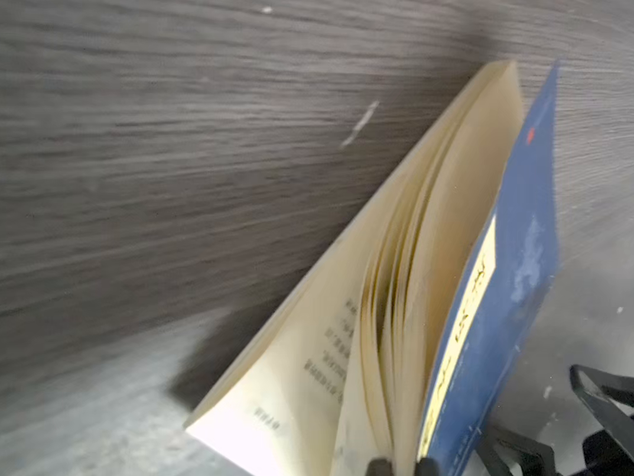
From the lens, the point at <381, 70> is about 14.9 cm away.
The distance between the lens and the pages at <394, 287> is 13.5 cm.
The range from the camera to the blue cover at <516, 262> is 18.0 cm.
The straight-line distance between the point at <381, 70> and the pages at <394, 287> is 7.6 cm.
